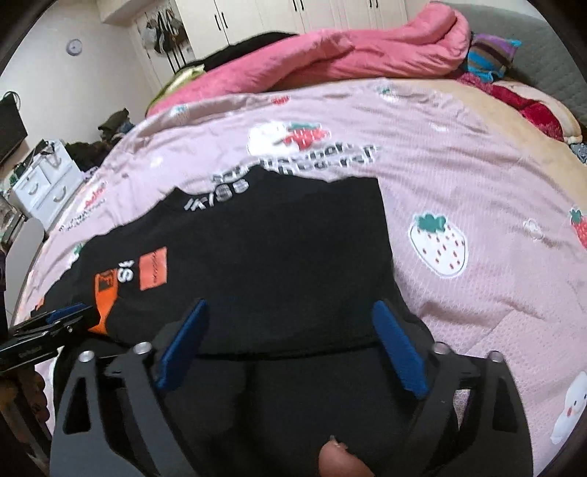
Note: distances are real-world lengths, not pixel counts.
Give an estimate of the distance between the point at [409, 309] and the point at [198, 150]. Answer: That's roughly 44.8 cm.
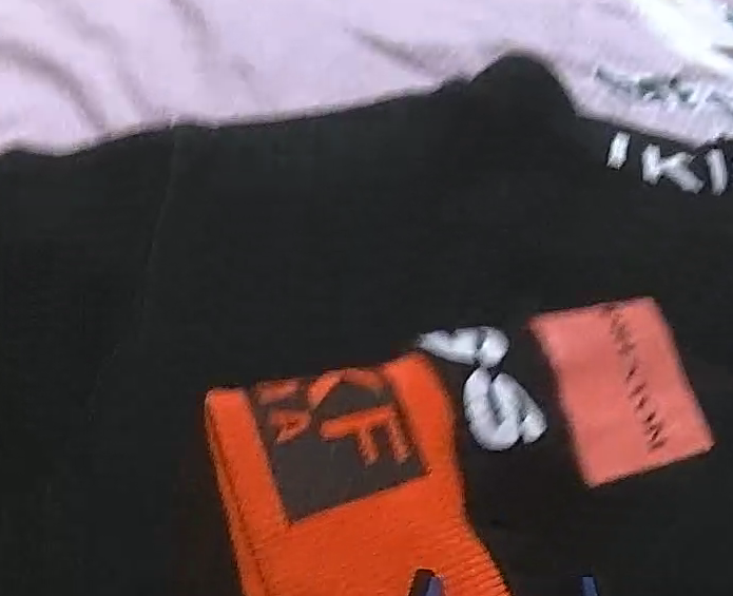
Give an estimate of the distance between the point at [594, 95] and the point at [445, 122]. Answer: That's roughly 8.8 cm.
